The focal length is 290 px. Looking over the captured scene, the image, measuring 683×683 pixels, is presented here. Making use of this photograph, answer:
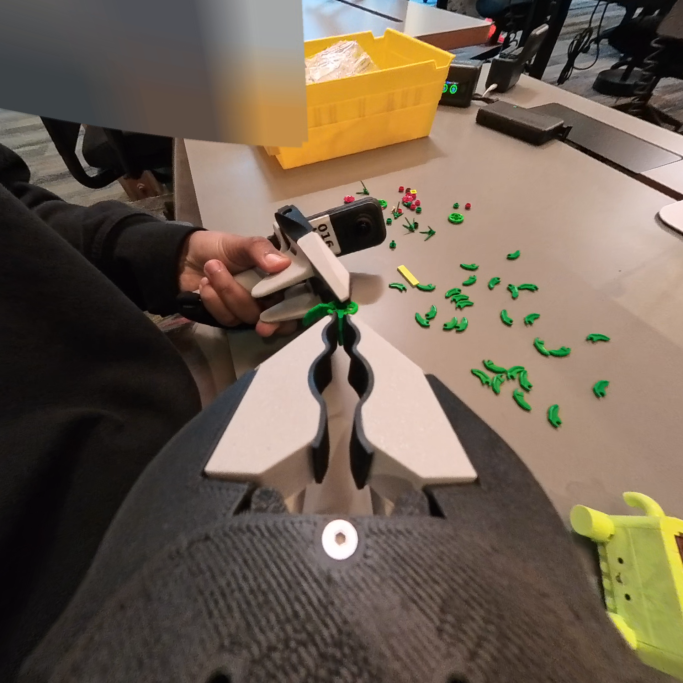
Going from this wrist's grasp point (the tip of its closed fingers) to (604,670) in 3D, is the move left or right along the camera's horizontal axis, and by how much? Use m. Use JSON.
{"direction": "right", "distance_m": 0.035}

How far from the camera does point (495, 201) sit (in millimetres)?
388

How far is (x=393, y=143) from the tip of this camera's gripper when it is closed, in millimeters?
473

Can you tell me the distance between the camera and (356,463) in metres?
0.081

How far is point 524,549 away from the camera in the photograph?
52mm

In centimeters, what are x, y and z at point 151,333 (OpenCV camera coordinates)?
(-16.3, -0.7, 24.6)

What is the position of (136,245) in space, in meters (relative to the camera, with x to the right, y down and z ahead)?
(-0.187, -0.088, 0.261)

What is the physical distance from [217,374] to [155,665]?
27.3cm

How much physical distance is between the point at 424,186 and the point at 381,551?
1.524 ft

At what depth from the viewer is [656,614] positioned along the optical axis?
135 mm

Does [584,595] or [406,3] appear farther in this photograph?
[406,3]

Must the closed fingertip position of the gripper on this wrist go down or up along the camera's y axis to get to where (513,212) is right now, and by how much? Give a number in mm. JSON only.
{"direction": "up", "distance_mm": 152}

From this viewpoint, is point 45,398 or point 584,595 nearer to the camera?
point 584,595

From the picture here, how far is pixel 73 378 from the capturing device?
0.640 ft

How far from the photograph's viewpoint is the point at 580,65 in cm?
247.6

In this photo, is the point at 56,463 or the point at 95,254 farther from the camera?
the point at 95,254

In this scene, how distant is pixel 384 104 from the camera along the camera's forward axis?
0.429 meters

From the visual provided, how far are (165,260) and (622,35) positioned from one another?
97.45 inches

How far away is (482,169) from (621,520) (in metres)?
0.455

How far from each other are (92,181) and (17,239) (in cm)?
102.0

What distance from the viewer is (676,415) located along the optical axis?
8.68 inches

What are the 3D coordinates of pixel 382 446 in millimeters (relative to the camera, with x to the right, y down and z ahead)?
(10, 26, 70)

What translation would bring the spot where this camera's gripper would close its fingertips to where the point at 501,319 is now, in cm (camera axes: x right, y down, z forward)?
(15.5, -0.7, 12.6)

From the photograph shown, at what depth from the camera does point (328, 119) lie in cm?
41.8

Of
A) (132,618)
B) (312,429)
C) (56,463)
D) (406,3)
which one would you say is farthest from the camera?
(406,3)

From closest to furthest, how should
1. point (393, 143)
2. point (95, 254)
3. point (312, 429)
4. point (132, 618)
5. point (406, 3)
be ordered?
point (132, 618) → point (312, 429) → point (95, 254) → point (393, 143) → point (406, 3)

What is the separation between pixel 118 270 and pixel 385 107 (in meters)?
0.429
